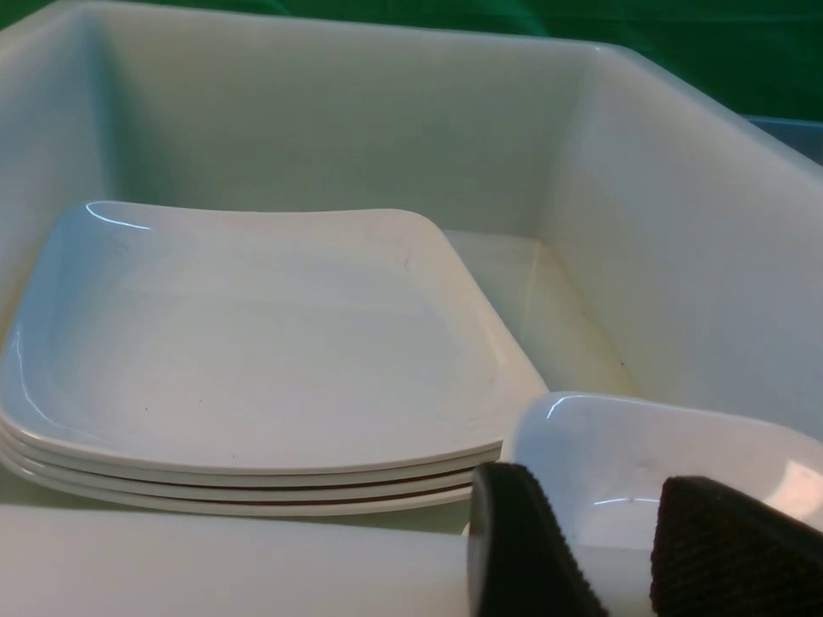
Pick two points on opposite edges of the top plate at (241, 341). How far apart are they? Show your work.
True size ≈ 23.3 cm
Edge pixels: (9, 333), (518, 347)
Apparent size = √((518 - 9)² + (347 - 333)²) = 509 px
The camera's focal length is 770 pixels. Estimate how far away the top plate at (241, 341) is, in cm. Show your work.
Distance = focal length · true size / apparent size = 770 · 23.3 / 509 = 35.2 cm
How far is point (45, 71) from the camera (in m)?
0.437
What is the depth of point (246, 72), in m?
0.527
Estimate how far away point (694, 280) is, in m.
0.387
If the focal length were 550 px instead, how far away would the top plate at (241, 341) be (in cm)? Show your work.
Distance = focal length · true size / apparent size = 550 · 23.3 / 509 = 25.2 cm
